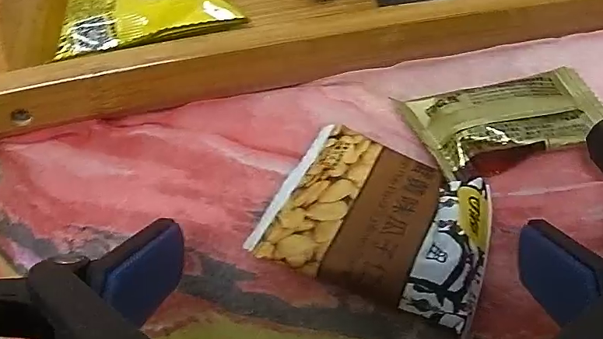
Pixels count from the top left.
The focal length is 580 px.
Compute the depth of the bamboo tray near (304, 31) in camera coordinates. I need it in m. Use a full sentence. From the viewpoint of this photo, the bamboo tray near (304, 31) is 0.204 metres away.
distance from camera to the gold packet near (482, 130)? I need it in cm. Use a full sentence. The z-distance from the camera to the gold packet near (482, 130) is 19.9 centimetres.
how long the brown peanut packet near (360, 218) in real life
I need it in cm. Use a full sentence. The actual length of the brown peanut packet near (360, 218) is close to 6.8 centimetres.
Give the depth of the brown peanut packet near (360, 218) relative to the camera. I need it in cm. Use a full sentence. The brown peanut packet near (360, 218) sits 17.1 centimetres from the camera.
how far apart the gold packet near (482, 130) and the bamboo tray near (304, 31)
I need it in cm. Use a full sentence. Between the gold packet near (482, 130) and the bamboo tray near (304, 31), the distance is 7.1 centimetres.
